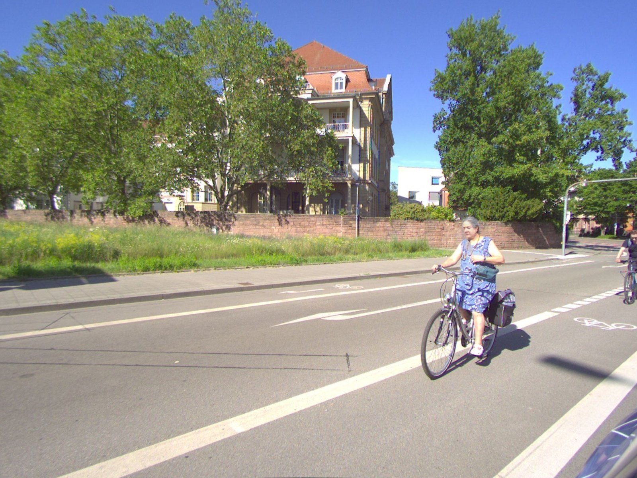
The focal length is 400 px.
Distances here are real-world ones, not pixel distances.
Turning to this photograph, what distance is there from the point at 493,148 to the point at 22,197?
69.7 metres

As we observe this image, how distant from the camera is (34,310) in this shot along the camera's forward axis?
7126 mm

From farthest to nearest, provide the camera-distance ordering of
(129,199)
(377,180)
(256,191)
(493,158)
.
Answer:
(377,180) > (256,191) > (493,158) > (129,199)

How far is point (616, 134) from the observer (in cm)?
3080

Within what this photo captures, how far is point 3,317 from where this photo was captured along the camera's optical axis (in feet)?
21.5

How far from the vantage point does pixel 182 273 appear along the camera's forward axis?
37.6 feet

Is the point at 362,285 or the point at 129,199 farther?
the point at 129,199

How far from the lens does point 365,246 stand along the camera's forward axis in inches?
807

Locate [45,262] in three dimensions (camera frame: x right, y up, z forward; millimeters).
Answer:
(-7406, -621, 10508)

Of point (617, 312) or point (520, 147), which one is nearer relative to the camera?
point (617, 312)

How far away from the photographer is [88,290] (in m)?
8.58

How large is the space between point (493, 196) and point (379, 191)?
21.1 m

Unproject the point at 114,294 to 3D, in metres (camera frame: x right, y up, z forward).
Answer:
(-4.32, -1.13, 8.23)

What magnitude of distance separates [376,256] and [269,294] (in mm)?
9808

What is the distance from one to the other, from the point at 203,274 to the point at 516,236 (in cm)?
3031

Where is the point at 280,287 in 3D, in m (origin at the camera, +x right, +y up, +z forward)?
(-1.02, -1.25, 10.53)

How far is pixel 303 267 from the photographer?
14104 mm

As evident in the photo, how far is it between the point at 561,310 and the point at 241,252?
1087 centimetres

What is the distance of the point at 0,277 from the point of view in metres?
9.13

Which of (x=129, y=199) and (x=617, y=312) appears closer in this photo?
(x=617, y=312)

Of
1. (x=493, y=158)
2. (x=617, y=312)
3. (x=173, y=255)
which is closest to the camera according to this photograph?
(x=617, y=312)

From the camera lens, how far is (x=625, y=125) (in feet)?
111

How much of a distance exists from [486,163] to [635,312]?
99.2 ft
